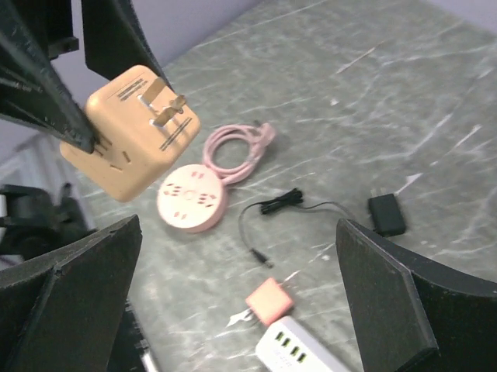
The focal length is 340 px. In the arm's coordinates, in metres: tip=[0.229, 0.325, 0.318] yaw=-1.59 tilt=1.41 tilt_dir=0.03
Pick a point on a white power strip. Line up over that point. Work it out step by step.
White power strip: pixel (290, 352)
Going straight down, the gripper lands at: (310, 325)
Gap right in the picture ≈ -0.019 m
Gap up in the picture ≈ -0.032 m
Picture right, in the arm's axes = (cos(yaw), sin(yaw)) = (cos(-1.59), sin(-1.59)) = (-0.019, -1.000)
Picture up, in the arm's axes = (-sin(yaw), cos(yaw)) = (1.000, -0.019)
Move = gap right × picture right + gap up × picture up = -0.019 × (-0.019, -1.000) + (-0.032) × (1.000, -0.019) = (-0.032, 0.020) m
New position = tip + move = (0.229, 0.325) + (-0.032, 0.020) = (0.197, 0.345) m
Length of the move = √((-0.032)² + 0.020²) = 0.038 m
Lined up to begin with (within 0.02 m)? 0.038 ≥ 0.02, so no
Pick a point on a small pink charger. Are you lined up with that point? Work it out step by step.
Small pink charger: pixel (191, 199)
Going straight down, the gripper lands at: (310, 325)
Gap right in the picture ≈ -0.154 m
Gap up in the picture ≈ 0.171 m
Picture right, in the arm's axes = (cos(yaw), sin(yaw)) = (cos(-1.59), sin(-1.59)) = (-0.019, -1.000)
Picture up, in the arm's axes = (-sin(yaw), cos(yaw)) = (1.000, -0.019)
Move = gap right × picture right + gap up × picture up = -0.154 × (-0.019, -1.000) + 0.171 × (1.000, -0.019) = (0.174, 0.151) m
New position = tip + move = (0.229, 0.325) + (0.174, 0.151) = (0.403, 0.476) m
Length of the move = √(0.174² + 0.151²) = 0.230 m
Lined up (within 0.02 m)? 0.230 ≥ 0.02, so no
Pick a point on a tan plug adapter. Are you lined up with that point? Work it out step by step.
Tan plug adapter: pixel (141, 116)
Going straight down, the gripper lands at: (310, 325)
Gap right in the picture ≈ -0.056 m
Gap up in the picture ≈ 0.070 m
Picture right, in the arm's axes = (cos(yaw), sin(yaw)) = (cos(-1.59), sin(-1.59)) = (-0.019, -1.000)
Picture up, in the arm's axes = (-sin(yaw), cos(yaw)) = (1.000, -0.019)
Move = gap right × picture right + gap up × picture up = -0.056 × (-0.019, -1.000) + 0.070 × (1.000, -0.019) = (0.071, 0.055) m
New position = tip + move = (0.229, 0.325) + (0.071, 0.055) = (0.300, 0.380) m
Length of the move = √(0.071² + 0.055²) = 0.090 m
Lined up (within 0.02 m)? 0.090 ≥ 0.02, so no
